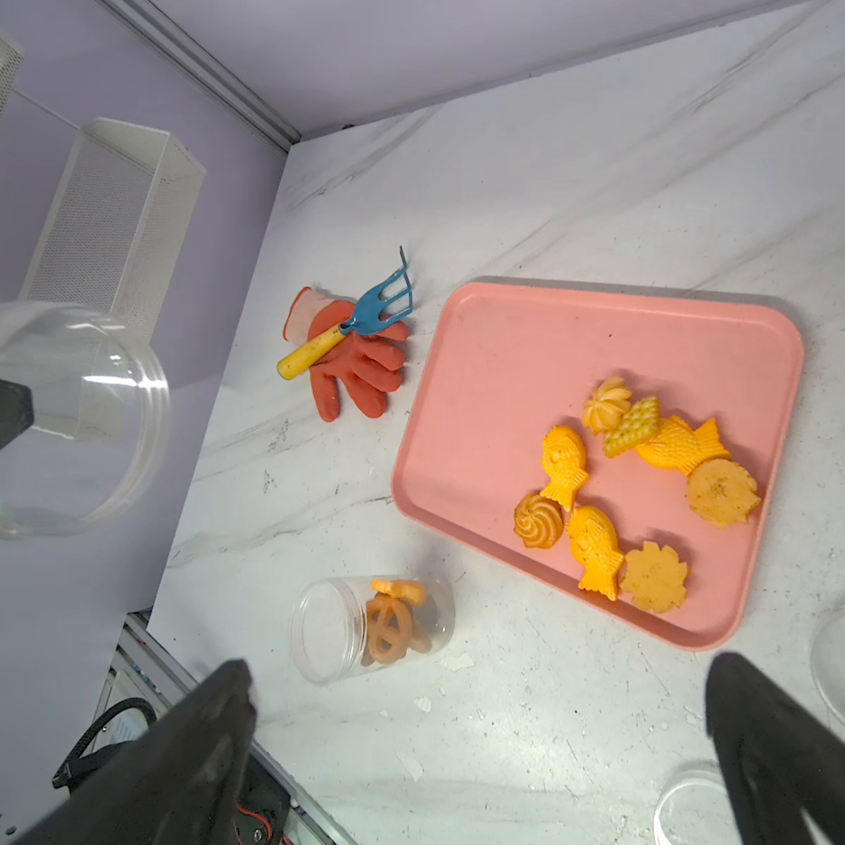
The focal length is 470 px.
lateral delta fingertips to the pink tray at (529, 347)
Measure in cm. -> right by 4.4 centimetres
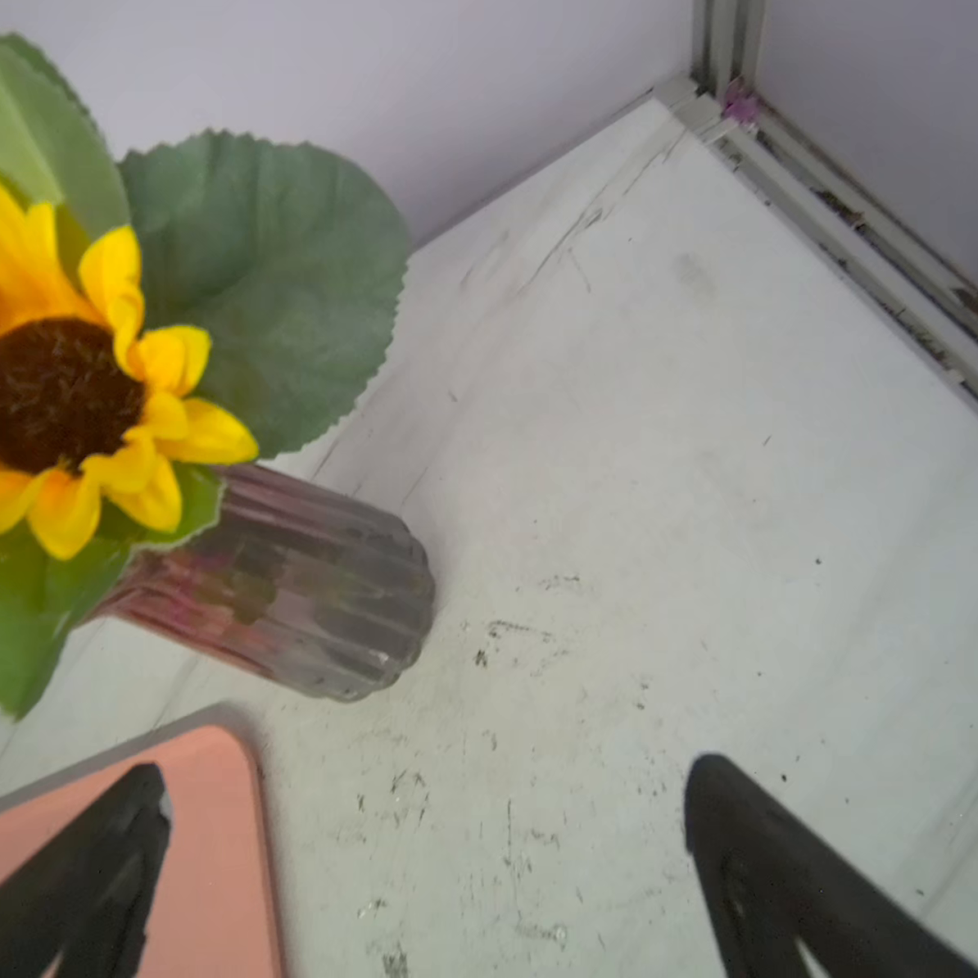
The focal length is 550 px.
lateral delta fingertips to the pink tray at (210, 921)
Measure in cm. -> left by 11.6 centimetres
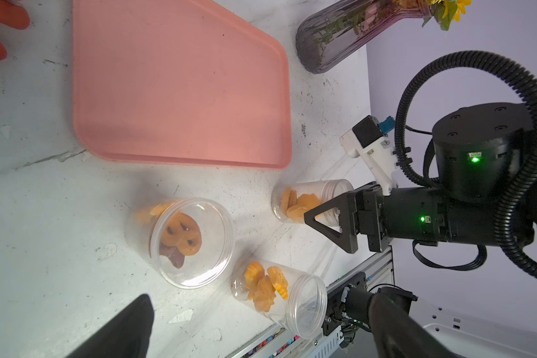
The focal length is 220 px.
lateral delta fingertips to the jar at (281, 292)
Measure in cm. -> right by 2.0 centimetres
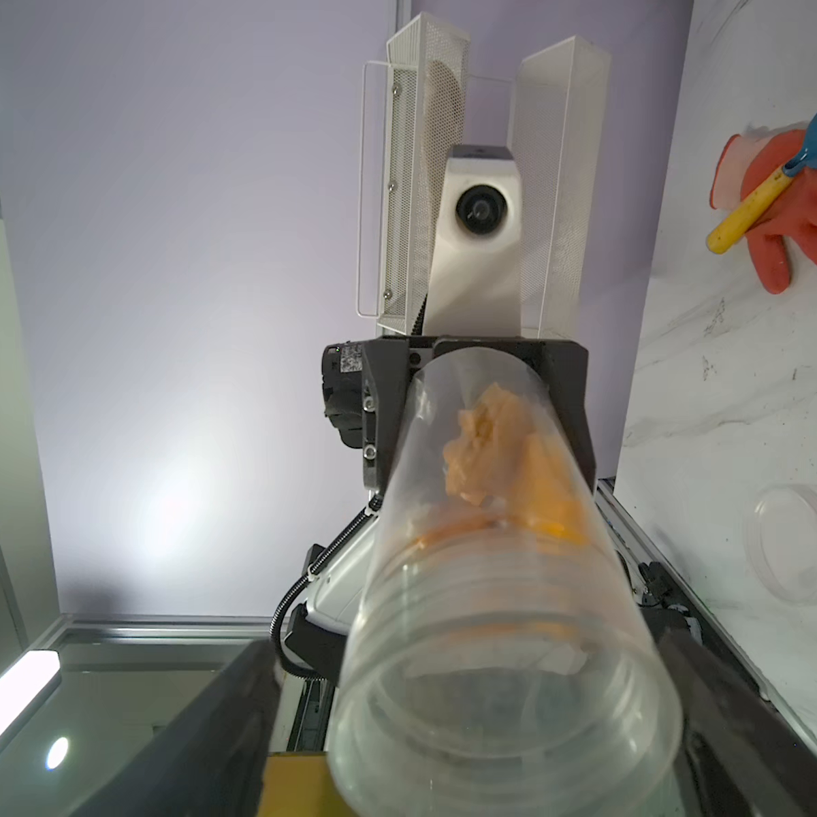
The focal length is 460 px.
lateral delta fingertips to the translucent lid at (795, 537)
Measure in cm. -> right by 19.0 centimetres
